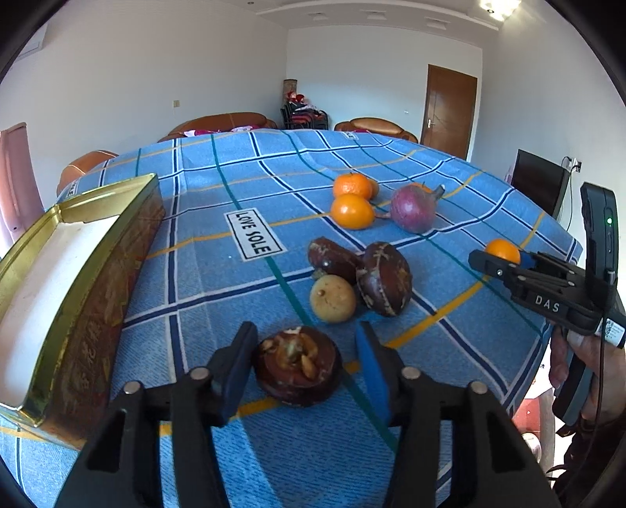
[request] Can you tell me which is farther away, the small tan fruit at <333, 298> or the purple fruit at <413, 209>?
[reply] the purple fruit
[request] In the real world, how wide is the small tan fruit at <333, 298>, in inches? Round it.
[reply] 1 in
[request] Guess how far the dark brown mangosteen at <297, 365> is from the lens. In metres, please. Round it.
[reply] 0.09 m
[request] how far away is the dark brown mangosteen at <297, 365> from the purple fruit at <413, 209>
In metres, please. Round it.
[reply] 0.18 m
